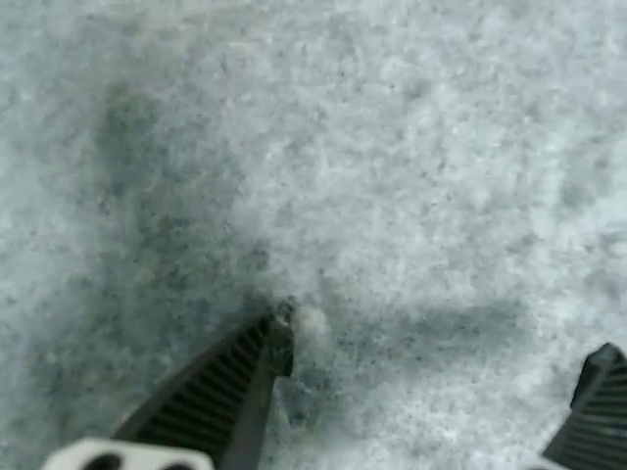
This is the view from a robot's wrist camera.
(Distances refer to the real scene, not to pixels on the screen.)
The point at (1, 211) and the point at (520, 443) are 17.3cm apart.
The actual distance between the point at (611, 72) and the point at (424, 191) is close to 6.9cm.
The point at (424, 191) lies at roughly 13.4cm from the camera.
